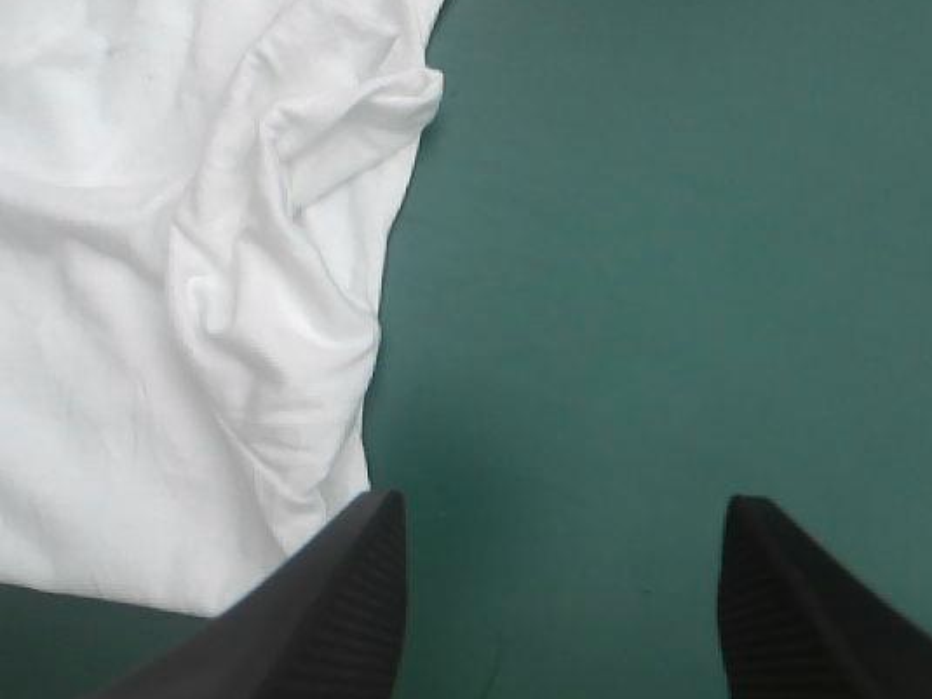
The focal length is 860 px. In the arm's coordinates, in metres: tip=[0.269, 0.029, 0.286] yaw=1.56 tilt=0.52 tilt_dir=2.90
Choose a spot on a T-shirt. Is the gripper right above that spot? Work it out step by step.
T-shirt: pixel (176, 300)
Spot straight below the gripper: (482, 489)
Offset right in the image: about -0.110 m
Offset up in the image: about 0.065 m
Image right, in the arm's axes = (cos(yaw), sin(yaw)) = (cos(1.56), sin(1.56)) = (0.011, 1.000)
Image up, in the arm's axes = (-sin(yaw), cos(yaw)) = (-1.000, 0.011)
Move = offset right * image right + offset up * image up = -0.110 * (0.011, 1.000) + 0.065 * (-1.000, 0.011) = (-0.066, -0.109) m
Goal = tip + move = (0.269, 0.029) + (-0.066, -0.109) = (0.203, -0.080) m
Length of the move = sqrt((-0.066)^2 + (-0.109)^2) = 0.127 m
Lined up (within 0.02 m)? 0.127 >= 0.02, so no
